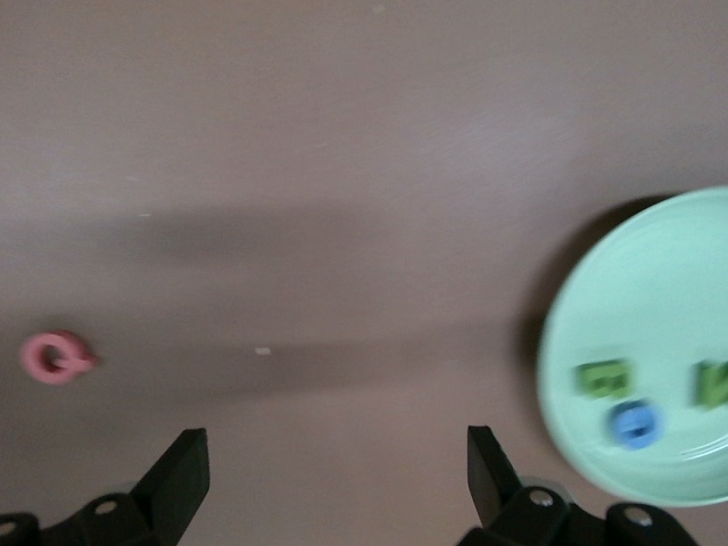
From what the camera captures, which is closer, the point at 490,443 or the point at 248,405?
the point at 490,443

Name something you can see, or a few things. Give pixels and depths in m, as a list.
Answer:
- mint plate [660,273]: 0.270 m
- pink-red letter [54,357]: 0.273 m

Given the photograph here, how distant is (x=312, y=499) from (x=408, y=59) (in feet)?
0.933

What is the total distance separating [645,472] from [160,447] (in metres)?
0.318

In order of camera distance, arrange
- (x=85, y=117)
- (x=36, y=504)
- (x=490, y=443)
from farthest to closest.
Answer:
(x=36, y=504) → (x=85, y=117) → (x=490, y=443)

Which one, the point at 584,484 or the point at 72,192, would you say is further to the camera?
the point at 584,484

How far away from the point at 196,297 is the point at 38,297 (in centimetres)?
9.7

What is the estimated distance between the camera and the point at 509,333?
0.277 metres

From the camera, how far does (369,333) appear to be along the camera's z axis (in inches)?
10.85

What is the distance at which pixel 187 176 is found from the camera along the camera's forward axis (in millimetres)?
256

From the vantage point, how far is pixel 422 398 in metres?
0.284

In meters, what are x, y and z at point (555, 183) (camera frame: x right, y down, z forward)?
(0.113, -0.054, 0.261)

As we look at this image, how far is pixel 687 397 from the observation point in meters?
0.284

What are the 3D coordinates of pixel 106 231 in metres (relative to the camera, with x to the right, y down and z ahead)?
(-0.155, -0.026, 0.261)

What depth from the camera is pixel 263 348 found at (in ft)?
0.905

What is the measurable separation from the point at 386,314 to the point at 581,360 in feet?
0.419

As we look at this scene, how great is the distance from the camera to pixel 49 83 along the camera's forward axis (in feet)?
0.806

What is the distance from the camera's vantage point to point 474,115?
0.833 ft
